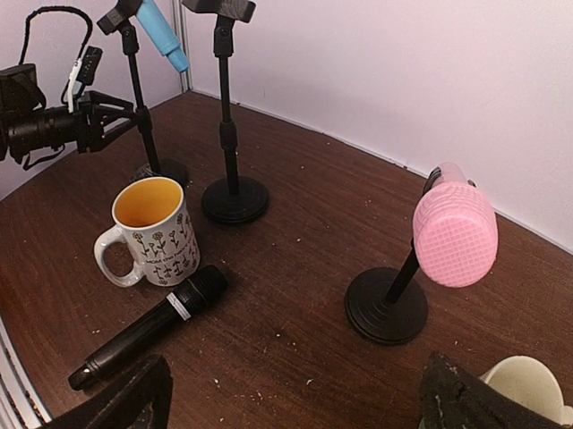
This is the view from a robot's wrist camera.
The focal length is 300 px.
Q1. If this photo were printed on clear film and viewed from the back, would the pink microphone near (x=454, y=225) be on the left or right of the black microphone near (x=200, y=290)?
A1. left

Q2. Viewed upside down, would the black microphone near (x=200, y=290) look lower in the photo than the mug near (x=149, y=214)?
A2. no

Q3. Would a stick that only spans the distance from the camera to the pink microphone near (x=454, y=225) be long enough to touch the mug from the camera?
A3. no

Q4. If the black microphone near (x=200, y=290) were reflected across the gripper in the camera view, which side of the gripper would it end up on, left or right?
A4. right

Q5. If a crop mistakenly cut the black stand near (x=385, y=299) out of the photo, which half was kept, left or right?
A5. left

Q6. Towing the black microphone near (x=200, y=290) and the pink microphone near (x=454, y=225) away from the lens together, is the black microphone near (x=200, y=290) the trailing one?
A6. no

